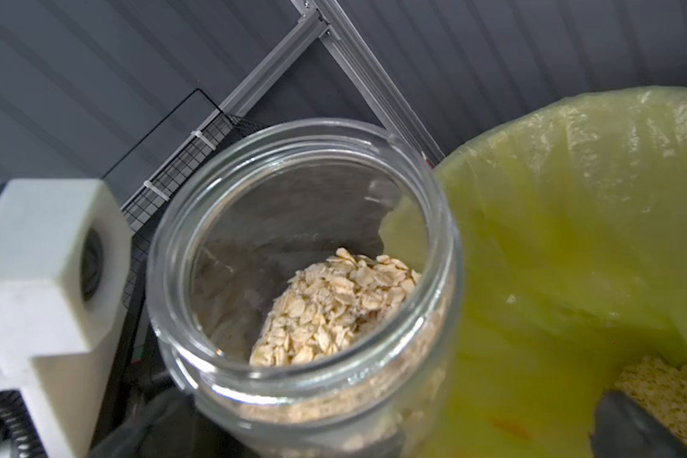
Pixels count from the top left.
The remaining forward travel before the fingers are even with the open jar at (x=303, y=276) is 6.3 centimeters.
The open jar at (x=303, y=276) is positioned to the gripper's left.
